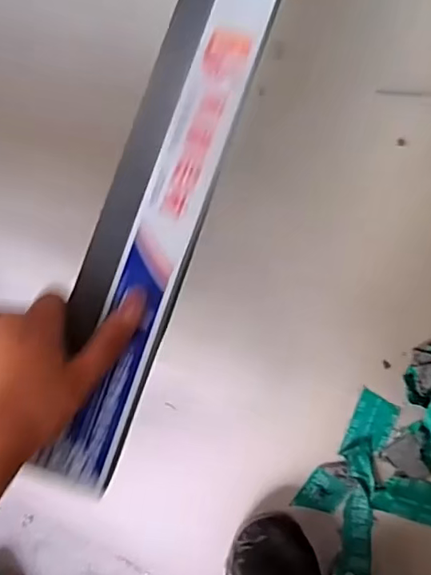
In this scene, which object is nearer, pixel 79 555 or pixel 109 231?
pixel 109 231

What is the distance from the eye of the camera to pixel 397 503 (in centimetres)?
52.7

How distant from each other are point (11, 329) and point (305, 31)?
396mm

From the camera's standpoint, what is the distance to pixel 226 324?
0.546 m

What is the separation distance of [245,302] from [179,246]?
0.187 m

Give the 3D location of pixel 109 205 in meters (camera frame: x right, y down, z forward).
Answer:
(-0.070, -0.054, 0.372)

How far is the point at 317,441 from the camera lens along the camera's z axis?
533 mm

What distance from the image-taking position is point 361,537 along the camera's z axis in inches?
20.83

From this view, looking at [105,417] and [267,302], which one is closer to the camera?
[105,417]

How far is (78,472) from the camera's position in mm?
348

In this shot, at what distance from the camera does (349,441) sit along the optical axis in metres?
0.528

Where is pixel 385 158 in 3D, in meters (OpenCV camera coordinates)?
(0.161, -0.121, 0.538)

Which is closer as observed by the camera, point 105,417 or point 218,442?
point 105,417

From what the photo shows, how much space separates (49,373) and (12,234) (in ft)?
0.924

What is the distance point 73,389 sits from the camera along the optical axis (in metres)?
0.327

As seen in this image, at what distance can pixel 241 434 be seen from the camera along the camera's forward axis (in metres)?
0.543

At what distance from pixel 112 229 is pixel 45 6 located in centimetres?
27.6

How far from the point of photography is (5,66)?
53.1 centimetres

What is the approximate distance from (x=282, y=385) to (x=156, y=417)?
130 millimetres

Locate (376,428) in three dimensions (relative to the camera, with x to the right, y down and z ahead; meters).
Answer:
(0.157, 0.138, 0.529)

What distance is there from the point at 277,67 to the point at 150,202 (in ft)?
0.805
